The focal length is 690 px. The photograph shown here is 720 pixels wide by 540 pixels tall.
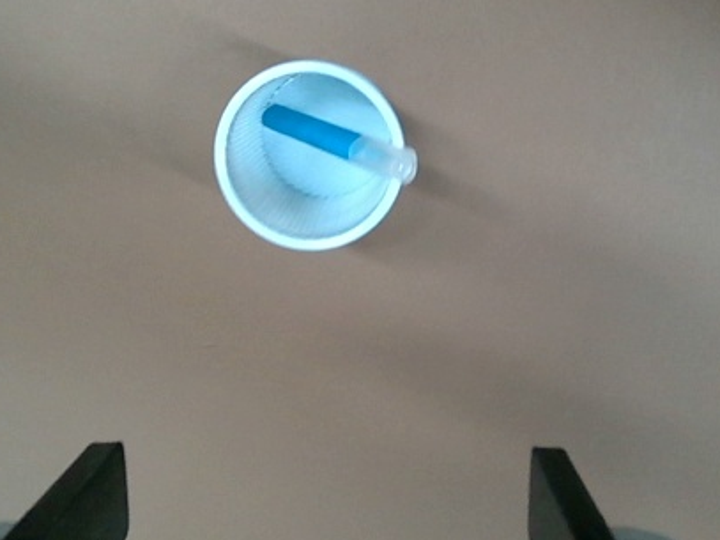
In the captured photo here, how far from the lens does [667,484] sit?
0.481m

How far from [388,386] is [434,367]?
0.110 feet

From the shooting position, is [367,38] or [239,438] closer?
[367,38]

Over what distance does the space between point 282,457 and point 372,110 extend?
0.246 m

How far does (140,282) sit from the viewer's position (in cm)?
44.7

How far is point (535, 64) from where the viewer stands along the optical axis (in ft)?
1.295

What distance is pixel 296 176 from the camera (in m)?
0.414

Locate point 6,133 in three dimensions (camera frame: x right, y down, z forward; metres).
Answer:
(-0.218, -0.084, 0.420)

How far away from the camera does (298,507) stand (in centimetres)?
49.6

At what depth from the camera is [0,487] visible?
49.9cm

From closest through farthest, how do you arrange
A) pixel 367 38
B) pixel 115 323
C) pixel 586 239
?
pixel 367 38 → pixel 586 239 → pixel 115 323

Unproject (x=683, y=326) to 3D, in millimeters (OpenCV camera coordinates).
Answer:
(212, 37, 444)

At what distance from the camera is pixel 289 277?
443 millimetres

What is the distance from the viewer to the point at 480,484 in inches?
19.13

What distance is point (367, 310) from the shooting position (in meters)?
0.448

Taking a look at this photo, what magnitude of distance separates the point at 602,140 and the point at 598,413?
0.607 ft

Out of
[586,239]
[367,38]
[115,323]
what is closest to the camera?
[367,38]

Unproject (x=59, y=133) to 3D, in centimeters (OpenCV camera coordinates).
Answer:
(-18.5, -8.4, 41.9)

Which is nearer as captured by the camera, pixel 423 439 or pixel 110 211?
pixel 110 211

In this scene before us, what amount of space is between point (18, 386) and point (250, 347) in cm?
16.1

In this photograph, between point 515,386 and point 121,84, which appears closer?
point 121,84

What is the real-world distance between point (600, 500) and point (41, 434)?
0.390 m

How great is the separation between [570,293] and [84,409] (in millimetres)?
335
